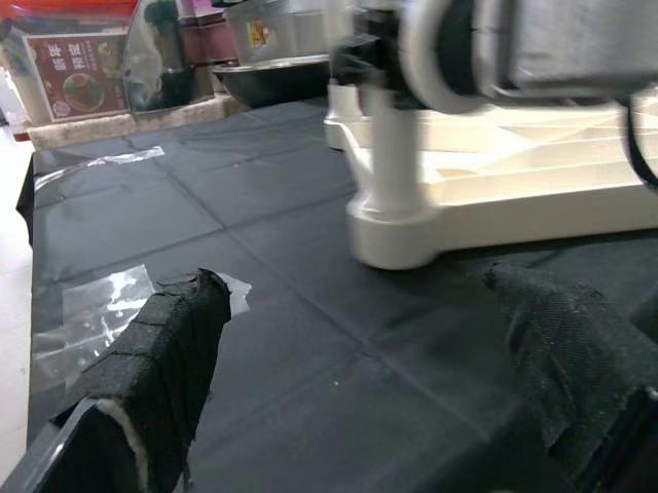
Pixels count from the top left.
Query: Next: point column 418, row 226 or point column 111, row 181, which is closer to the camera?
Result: Point column 418, row 226 is closer to the camera.
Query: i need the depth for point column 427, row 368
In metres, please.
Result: Close to 0.196 meters.
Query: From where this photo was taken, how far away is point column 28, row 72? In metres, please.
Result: It's roughly 0.966 meters from the lens.
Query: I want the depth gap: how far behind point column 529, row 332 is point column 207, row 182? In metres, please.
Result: 0.391 meters more distance.
